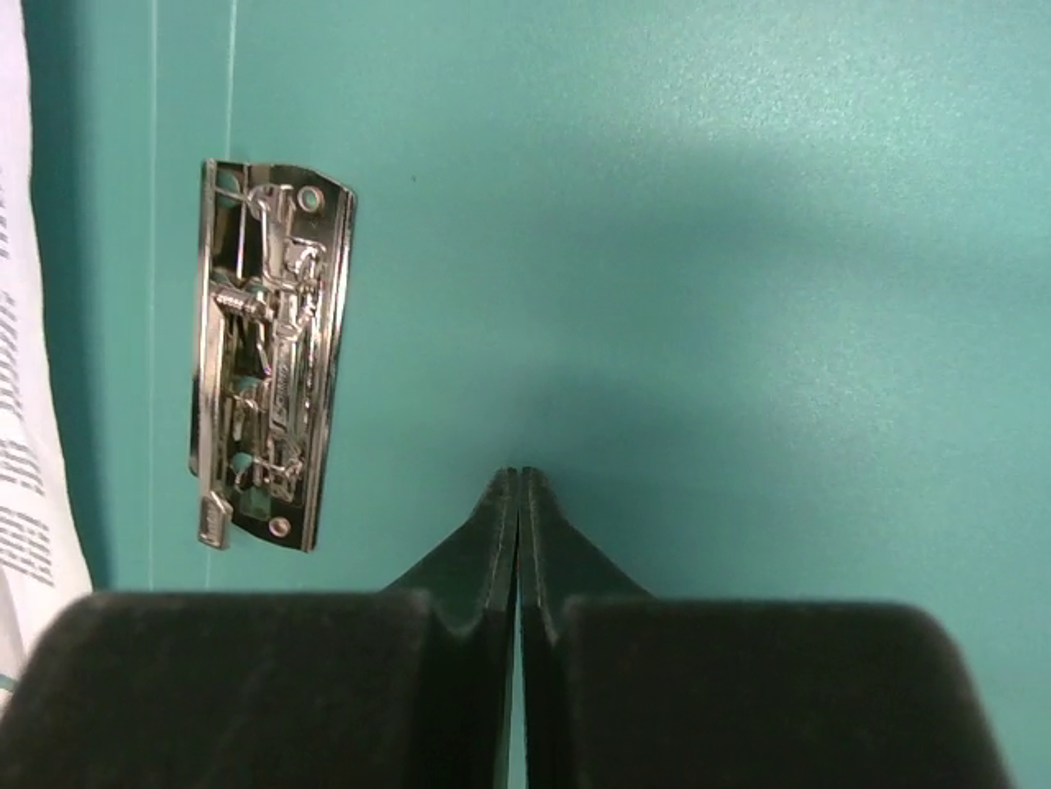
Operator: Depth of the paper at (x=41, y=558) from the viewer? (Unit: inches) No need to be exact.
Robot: I'd estimate 8 in.
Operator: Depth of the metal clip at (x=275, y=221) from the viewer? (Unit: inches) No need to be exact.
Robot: I'd estimate 6 in.
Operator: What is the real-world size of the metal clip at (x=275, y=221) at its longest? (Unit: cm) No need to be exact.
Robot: I'd say 10 cm.
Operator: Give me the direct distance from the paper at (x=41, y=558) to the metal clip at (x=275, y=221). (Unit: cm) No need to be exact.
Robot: Best guess: 15 cm.
